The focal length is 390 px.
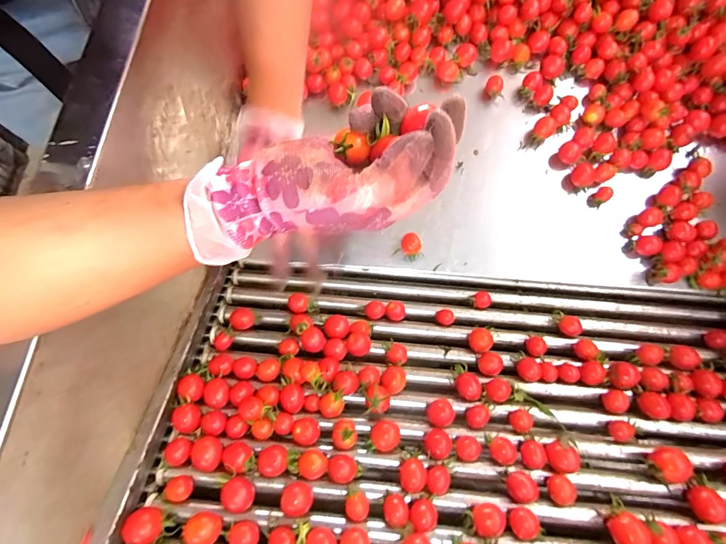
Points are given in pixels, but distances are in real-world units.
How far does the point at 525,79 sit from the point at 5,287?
24.23 inches

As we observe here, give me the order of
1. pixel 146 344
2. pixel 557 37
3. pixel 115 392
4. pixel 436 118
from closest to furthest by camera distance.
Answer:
pixel 436 118 < pixel 115 392 < pixel 146 344 < pixel 557 37

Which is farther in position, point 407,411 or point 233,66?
point 233,66

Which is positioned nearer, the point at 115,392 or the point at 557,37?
the point at 115,392

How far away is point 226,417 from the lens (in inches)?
16.03

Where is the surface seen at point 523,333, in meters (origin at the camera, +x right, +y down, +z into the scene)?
(0.203, 0.077, 0.490)

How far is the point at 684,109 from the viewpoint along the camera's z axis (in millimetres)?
543

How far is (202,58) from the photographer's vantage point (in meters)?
0.438

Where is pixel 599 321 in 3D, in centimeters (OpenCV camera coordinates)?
(31.0, 6.5, 50.9)

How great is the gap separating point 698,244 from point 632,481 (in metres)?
0.317

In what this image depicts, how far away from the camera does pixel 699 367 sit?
454 millimetres

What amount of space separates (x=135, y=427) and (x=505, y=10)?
688mm

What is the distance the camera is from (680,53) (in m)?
0.533

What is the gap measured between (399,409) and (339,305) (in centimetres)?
15.3

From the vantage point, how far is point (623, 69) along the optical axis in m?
0.538

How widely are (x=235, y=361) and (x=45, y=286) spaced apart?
254mm

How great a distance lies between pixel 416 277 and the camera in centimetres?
54.5

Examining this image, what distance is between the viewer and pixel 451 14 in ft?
1.799

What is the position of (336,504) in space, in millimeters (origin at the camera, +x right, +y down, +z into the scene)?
(-26, 229, 383)

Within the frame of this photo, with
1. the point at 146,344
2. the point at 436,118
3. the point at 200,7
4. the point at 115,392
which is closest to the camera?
the point at 436,118

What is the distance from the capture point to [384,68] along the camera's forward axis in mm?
555

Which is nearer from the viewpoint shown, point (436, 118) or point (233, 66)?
point (436, 118)

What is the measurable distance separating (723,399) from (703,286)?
14.3 cm
